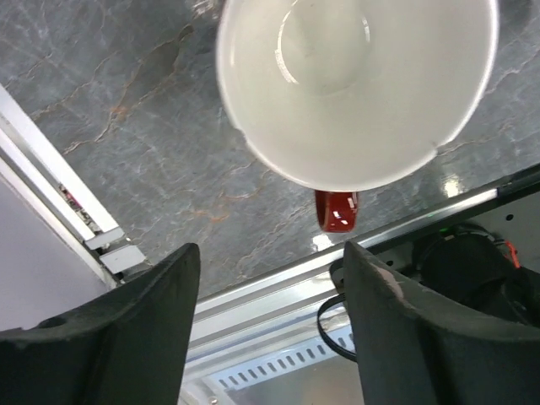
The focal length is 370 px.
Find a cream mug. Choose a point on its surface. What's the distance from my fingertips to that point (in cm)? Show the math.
Where the fingertips would meet: pixel (270, 249), depth ~ 14.9 cm
Cream mug: pixel (352, 76), depth ~ 22.1 cm
Ahead = object depth - fingertip depth = 22.1 - 14.9 = 7.2 cm
Right of the fingertips ~ 4.9 cm
Down from the fingertips ~ -9.6 cm
Straight-line distance = sqrt(ahead**2 + right**2 + down**2) = sqrt(7.2**2 + 4.9**2 + (-9.6)**2) = 13.0 cm
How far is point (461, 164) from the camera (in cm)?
27.0
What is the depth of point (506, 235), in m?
0.299
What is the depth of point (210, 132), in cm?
24.4
